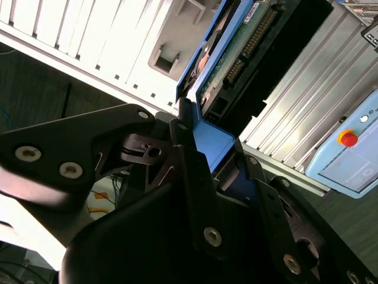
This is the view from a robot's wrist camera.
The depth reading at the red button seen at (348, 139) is 0.484 m.
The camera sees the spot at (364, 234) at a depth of 2.094 m.
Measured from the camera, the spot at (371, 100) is 0.462 m away.
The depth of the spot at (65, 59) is 0.448 m.
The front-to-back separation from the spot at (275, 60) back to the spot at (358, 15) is 0.282 m.
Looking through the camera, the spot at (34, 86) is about 1.306 m away.
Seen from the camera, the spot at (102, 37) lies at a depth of 0.431 m.
